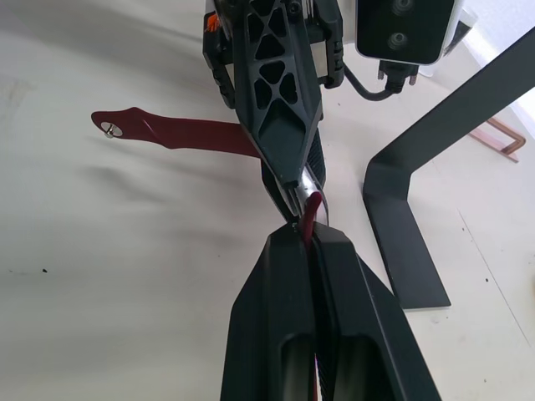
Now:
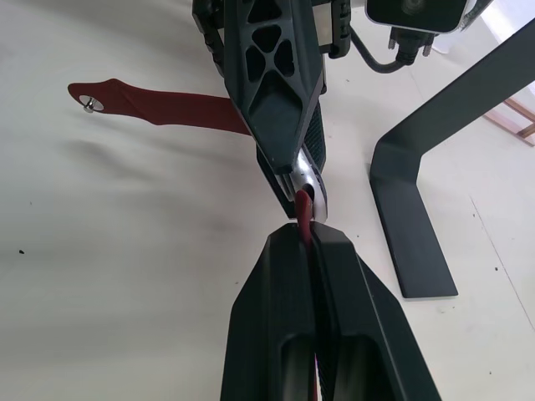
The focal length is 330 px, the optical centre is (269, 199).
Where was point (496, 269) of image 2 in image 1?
[486, 280]
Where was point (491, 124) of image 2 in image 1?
[476, 142]
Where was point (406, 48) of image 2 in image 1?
[394, 78]
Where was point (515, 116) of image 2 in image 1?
[498, 134]
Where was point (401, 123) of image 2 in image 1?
[391, 144]
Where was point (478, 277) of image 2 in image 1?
[469, 288]
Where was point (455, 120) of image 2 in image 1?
[440, 141]
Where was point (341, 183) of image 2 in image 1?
[337, 201]
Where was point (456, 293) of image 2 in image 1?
[448, 304]
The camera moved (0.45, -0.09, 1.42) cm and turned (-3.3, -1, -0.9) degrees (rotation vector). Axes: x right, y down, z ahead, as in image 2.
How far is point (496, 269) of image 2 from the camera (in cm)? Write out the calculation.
In image 1: (486, 280)
Lens distortion: small
Without the rotation = (486, 280) rotated by (3.3, 1, 0.9) degrees = (490, 264)
Disparity in x = 490 - 496 = -6 px, too small to triangulate
Depth ≈ 27.9 cm
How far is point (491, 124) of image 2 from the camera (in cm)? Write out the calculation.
In image 1: (476, 142)
Lens distortion: small
Without the rotation = (476, 142) rotated by (3.3, 1, 0.9) degrees = (488, 125)
Disparity in x = 488 - 491 = -3 px, too small to triangulate
Depth ≈ 43.3 cm
